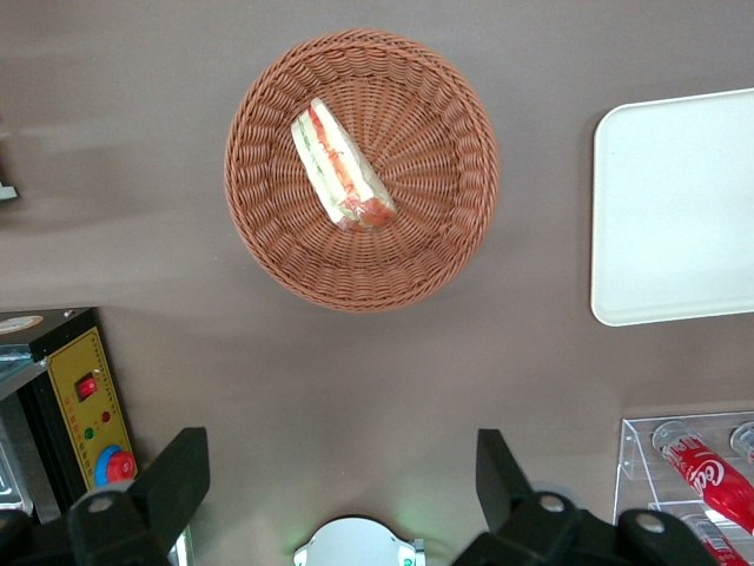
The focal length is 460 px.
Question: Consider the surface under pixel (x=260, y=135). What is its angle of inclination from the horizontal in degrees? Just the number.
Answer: 63

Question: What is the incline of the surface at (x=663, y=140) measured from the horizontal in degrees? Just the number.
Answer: 0

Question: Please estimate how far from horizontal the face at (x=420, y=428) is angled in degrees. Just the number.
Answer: 0

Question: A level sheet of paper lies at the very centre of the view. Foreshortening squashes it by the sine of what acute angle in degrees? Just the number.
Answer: 73

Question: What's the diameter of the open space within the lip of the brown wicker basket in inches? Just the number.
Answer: 10.7

